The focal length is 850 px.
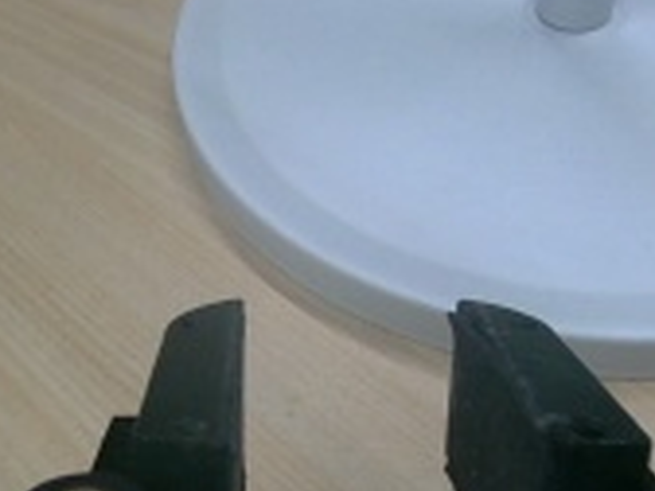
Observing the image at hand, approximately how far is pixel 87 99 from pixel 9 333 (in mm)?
79

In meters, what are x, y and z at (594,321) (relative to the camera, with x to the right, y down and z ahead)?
(0.050, 0.015, 0.162)

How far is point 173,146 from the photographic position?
22.0cm

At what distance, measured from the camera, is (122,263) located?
0.194 meters

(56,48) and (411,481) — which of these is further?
(56,48)

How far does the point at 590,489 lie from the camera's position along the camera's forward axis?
0.072 metres

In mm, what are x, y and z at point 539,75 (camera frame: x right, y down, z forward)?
(51, -41, 213)

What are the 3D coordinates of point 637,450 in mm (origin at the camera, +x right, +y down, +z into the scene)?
(26, 17, 72)

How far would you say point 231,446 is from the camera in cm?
7.2

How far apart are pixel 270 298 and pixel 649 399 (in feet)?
0.259

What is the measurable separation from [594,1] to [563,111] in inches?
1.26

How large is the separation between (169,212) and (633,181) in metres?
0.105

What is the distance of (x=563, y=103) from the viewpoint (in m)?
0.205

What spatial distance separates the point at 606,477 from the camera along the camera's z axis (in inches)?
2.84

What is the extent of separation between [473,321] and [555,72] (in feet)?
0.433

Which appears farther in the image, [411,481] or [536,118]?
[536,118]

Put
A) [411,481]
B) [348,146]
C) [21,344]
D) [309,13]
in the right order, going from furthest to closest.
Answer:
[309,13]
[348,146]
[21,344]
[411,481]

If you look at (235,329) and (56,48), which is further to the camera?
(56,48)

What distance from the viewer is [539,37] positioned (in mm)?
222

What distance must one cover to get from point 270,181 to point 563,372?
0.118 metres

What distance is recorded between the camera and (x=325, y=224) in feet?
0.602

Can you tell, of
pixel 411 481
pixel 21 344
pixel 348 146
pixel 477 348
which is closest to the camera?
pixel 477 348

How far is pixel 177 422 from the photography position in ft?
0.242
